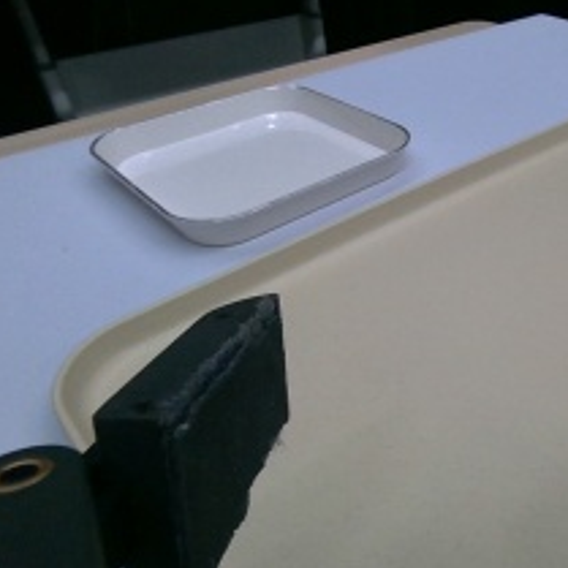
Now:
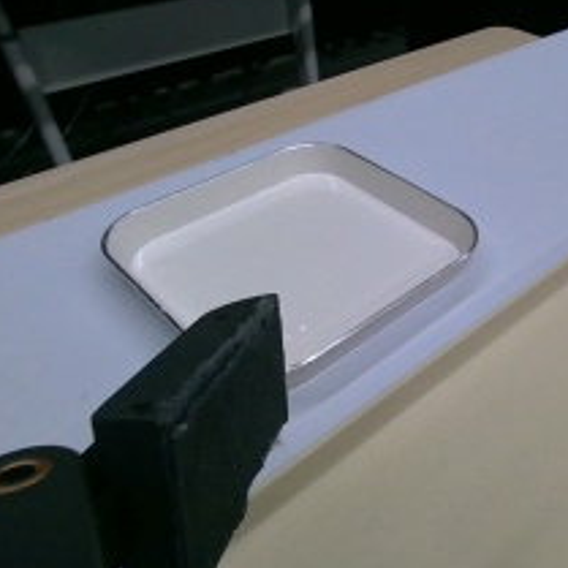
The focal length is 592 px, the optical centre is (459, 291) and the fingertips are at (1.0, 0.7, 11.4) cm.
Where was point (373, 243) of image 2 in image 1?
[322, 155]
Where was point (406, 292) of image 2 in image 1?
[334, 172]
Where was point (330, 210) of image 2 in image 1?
[291, 135]
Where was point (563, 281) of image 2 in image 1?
[478, 172]
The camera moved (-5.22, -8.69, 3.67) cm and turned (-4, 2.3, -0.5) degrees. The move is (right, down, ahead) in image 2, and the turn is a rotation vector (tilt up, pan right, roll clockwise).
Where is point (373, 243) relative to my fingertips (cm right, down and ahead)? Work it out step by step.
Match in image 1: (322, 155)
Lens distortion: small
With the camera's turn undone = (322, 155) rotated by (4, -2.3, 0.5) degrees = (295, 108)
Parallax in y = 108 - 243 = -135 px
Pixels from centre = 108 - 291 = -183 px
Depth = (focal length × move down - pixels from centre × move ahead) / parallax = (592 × (-8.69) - (-183) × 3.67) / (-135) = (-5144.48 - (-671.61)) / (-135) = -4472.87 / (-135) = 33.1 cm
Right of the camera = (x - centre x) × depth / focal length = (373 - 459) × 33.1 / 592 = -4.8 cm
Down from the camera = (y - centre y) × depth / focal length = (243 - 291) × 33.1 / 592 = -2.7 cm
Offset = (right, down, depth) - fingertips = (-4.8, -2.7, 33.1) - (1.0, 0.7, 11.4) = (-5.8, -3.4, 21.7) cm
If I closed now, would that point be between the fingertips? no
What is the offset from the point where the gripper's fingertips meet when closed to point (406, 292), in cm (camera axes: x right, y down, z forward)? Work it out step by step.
Match in image 1: (334, 172)
Lens distortion: small
With the camera's turn undone = (334, 172) rotated by (4, -2.3, 0.5) degrees = (308, 126)
Parallax in y = 126 - 292 = -166 px
Pixels from centre = 126 - 291 = -165 px
Depth = (focal length × move down - pixels from centre × move ahead) / parallax = (592 × (-8.69) - (-165) × 3.67) / (-166) = (-5144.48 - (-605.55)) / (-166) = -4538.93 / (-166) = 27.3 cm
Right of the camera = (x - centre x) × depth / focal length = (406 - 459) × 27.3 / 592 = -2.4 cm
Down from the camera = (y - centre y) × depth / focal length = (292 - 291) × 27.3 / 592 = 0.0 cm
Offset = (right, down, depth) - fingertips = (-2.4, 0.0, 27.3) - (1.0, 0.7, 11.4) = (-3.4, -0.7, 15.9) cm
If I closed now, would that point be between the fingertips? no
